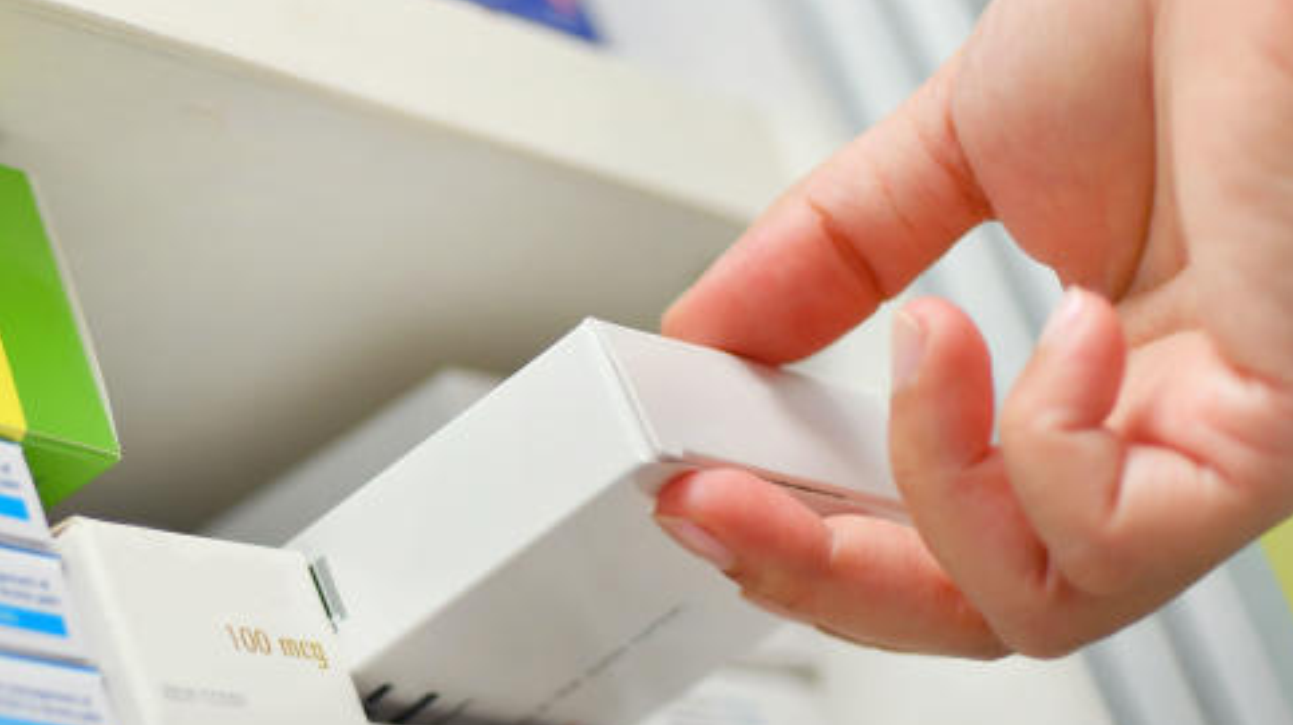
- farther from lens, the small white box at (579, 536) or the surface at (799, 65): the surface at (799, 65)
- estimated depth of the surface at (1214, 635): 54.9 cm
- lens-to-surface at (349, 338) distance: 55.1 cm
